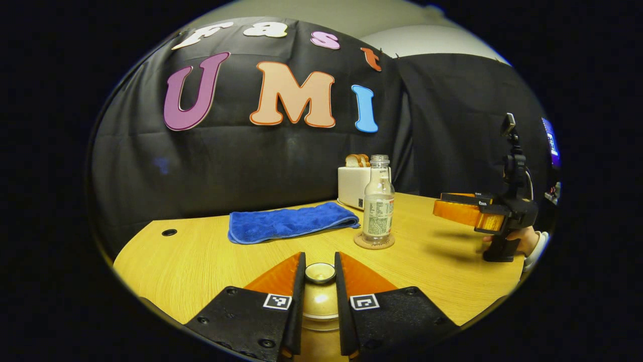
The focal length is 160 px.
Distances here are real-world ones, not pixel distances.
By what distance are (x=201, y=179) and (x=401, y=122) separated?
100.6 cm

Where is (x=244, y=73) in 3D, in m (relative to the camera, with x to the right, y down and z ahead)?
(-0.272, -0.442, 0.394)

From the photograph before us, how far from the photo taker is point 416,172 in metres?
0.87

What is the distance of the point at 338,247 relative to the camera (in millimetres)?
281

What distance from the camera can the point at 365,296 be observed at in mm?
64

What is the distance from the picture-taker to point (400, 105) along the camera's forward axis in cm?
77.4

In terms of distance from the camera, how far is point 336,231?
361mm

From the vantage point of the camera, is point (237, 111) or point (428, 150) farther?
point (428, 150)

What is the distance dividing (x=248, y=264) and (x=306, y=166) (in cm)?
42.7

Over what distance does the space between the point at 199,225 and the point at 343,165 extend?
1.907ft

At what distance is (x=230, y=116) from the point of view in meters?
0.42

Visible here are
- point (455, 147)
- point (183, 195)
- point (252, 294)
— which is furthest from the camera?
point (455, 147)

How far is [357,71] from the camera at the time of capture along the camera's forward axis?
62.1cm

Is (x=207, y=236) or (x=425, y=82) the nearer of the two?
(x=207, y=236)

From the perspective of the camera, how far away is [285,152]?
0.53 m

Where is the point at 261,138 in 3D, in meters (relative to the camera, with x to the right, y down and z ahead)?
(-0.196, -0.169, 0.485)

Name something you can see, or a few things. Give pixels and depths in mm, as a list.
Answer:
- bottle [378, 201]: 262 mm
- golden teacup lid [320, 300]: 95 mm
- folded blue cloth [291, 222]: 369 mm

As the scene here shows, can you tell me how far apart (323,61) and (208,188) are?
75.7 cm
